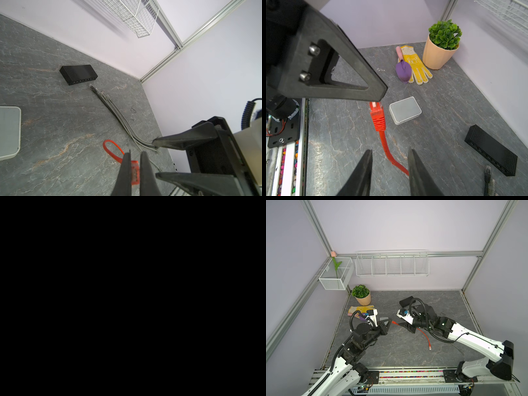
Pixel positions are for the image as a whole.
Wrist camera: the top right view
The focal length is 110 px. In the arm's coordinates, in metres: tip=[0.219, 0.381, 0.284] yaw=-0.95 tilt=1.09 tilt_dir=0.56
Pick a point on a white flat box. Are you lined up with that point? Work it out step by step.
White flat box: pixel (405, 110)
Where the gripper would land if lowered vertically: (376, 170)
Gap right in the image ≈ 0.090 m
Gap up in the image ≈ 0.168 m
Image right, in the arm's axes = (cos(yaw), sin(yaw)) = (cos(-0.95), sin(-0.95)) = (0.582, -0.813)
Image up, in the arm's axes = (-sin(yaw), cos(yaw)) = (0.813, 0.582)
Move = gap right × image right + gap up × image up = 0.090 × (0.582, -0.813) + 0.168 × (0.813, 0.582) = (0.189, 0.025) m
Goal = tip + move = (0.219, 0.381) + (0.189, 0.025) = (0.408, 0.406) m
Distance to move = √(0.189² + 0.025²) = 0.191 m
Lined up (within 0.02 m)? 0.191 ≥ 0.02, so no
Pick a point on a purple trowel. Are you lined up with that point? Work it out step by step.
Purple trowel: pixel (402, 71)
Where the gripper would land if lowered vertically: (376, 170)
Gap right in the image ≈ 0.095 m
Gap up in the image ≈ 0.345 m
Image right, in the arm's axes = (cos(yaw), sin(yaw)) = (cos(-0.95), sin(-0.95)) = (0.582, -0.813)
Image up, in the arm's axes = (-sin(yaw), cos(yaw)) = (0.813, 0.582)
Move = gap right × image right + gap up × image up = 0.095 × (0.582, -0.813) + 0.345 × (0.813, 0.582) = (0.336, 0.124) m
Goal = tip + move = (0.219, 0.381) + (0.336, 0.124) = (0.555, 0.505) m
Distance to move = √(0.336² + 0.124²) = 0.358 m
Lined up (within 0.02 m)? 0.358 ≥ 0.02, so no
